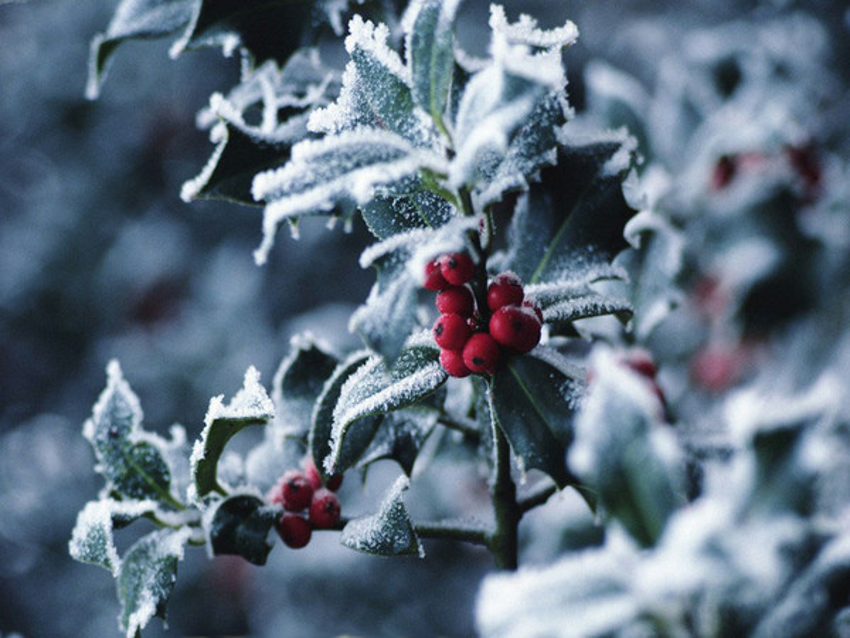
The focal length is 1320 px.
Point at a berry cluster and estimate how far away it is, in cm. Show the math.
Pixel: (475, 323)
Edges: (431, 262), (514, 352)
Size in the image = √((514 − 431)² + (352 − 262)²) = 122 px
Actual size ≈ 2.1 cm
Depth = focal length × actual size / size in the image = 1320 × 2.1 / 122 = 22.7 cm
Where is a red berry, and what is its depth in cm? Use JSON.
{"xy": [516, 328], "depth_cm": 22.2}
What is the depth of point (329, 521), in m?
0.256
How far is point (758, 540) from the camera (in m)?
0.174
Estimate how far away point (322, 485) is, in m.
0.267
